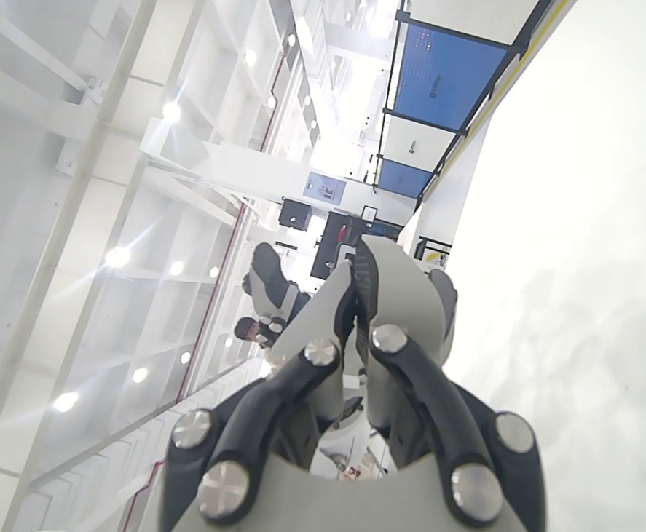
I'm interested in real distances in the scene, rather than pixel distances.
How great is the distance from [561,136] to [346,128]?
859.9 cm

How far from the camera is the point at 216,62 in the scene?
706.9 centimetres

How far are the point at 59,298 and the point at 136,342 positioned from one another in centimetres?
201.9

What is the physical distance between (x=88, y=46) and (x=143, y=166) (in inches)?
78.74

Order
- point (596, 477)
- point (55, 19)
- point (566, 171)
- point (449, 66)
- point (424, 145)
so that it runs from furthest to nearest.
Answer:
point (55, 19) → point (424, 145) → point (449, 66) → point (566, 171) → point (596, 477)

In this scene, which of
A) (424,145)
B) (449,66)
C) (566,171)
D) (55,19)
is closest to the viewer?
(566,171)

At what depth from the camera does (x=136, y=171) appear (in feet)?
19.593

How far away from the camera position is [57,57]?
5485 millimetres

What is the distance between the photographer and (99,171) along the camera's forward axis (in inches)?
235.89

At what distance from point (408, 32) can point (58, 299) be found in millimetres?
6538

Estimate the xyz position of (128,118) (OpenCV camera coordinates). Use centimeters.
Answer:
(-319.6, -252.0, 598.1)

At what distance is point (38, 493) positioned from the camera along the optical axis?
642.2 cm

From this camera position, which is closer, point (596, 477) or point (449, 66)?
point (596, 477)

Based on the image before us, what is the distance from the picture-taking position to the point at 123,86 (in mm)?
5991

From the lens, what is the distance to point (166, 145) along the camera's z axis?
596.0 centimetres

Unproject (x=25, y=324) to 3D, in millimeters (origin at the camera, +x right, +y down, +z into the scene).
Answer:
(-4707, 934, 5902)

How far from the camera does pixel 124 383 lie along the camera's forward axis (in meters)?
7.726

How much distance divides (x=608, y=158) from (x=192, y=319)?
32.254ft

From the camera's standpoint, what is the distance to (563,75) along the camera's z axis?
0.356 meters

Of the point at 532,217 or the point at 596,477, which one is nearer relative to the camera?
the point at 596,477

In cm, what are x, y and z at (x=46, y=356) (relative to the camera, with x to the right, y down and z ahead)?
(-446.3, 148.3, 598.8)

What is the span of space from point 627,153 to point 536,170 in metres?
0.149
